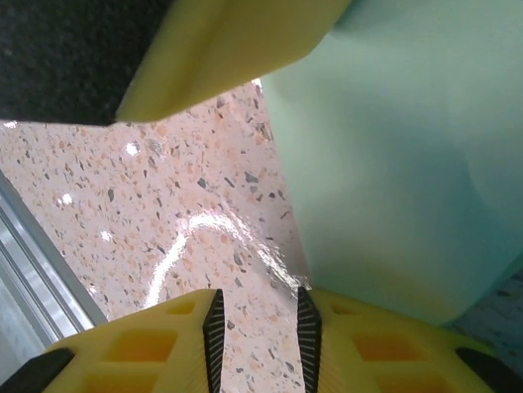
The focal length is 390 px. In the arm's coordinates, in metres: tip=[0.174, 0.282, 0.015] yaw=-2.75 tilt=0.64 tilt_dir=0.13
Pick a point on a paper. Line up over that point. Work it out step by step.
Paper: pixel (413, 150)
Where the gripper would land: (282, 288)
Gap right in the picture ≈ 0.029 m
Gap up in the picture ≈ 0.042 m
Picture right, in the arm's axes = (cos(yaw), sin(yaw)) = (cos(-2.75), sin(-2.75)) = (-0.924, -0.382)
Picture up, in the arm's axes = (-sin(yaw), cos(yaw)) = (0.382, -0.924)
Move = gap right * picture right + gap up * picture up = 0.029 * (-0.924, -0.382) + 0.042 * (0.382, -0.924) = (-0.011, -0.050) m
Target = tip + move = (0.174, 0.282) + (-0.011, -0.050) = (0.163, 0.232) m
Distance to move = sqrt((-0.011)^2 + (-0.050)^2) = 0.051 m
Lined up before moving (within 0.02 m)? 0.051 >= 0.02, so no
